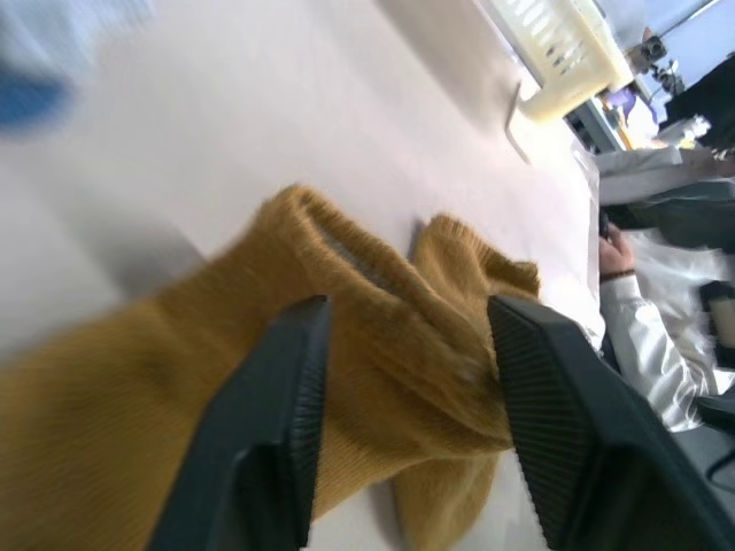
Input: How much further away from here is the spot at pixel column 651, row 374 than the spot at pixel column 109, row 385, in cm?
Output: About 73.3 cm.
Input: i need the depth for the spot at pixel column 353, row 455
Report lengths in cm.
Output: About 11.9 cm.
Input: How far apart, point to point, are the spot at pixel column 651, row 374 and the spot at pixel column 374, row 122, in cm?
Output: About 83.5 cm.
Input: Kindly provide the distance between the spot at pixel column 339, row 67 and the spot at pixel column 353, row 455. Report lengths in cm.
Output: About 20.5 cm.
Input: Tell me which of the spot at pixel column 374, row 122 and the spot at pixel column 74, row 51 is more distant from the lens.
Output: The spot at pixel column 374, row 122.
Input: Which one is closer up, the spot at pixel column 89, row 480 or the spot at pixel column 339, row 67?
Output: The spot at pixel column 89, row 480.
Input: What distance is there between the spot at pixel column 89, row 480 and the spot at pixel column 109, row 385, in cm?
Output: About 2.0 cm.
